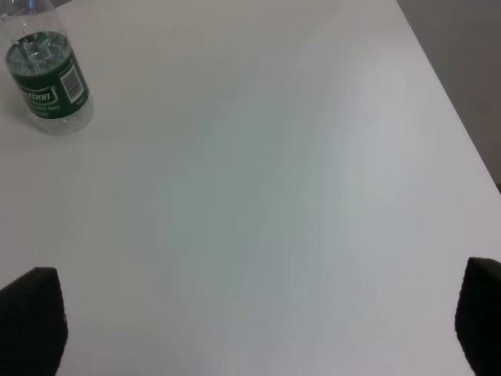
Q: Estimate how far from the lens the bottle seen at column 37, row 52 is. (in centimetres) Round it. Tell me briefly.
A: Somewhere near 40 cm.
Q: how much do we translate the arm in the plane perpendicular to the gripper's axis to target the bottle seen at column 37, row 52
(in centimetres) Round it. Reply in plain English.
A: 18 cm to the left and 3 cm up in the gripper's own frame.
